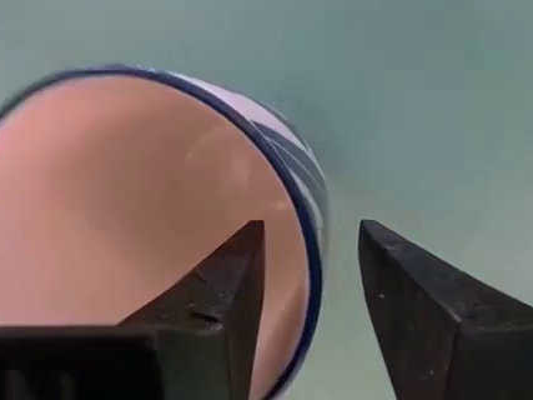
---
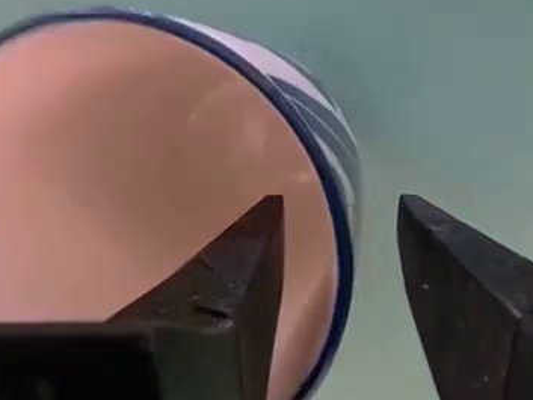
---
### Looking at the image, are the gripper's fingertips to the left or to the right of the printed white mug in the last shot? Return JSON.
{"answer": "right"}

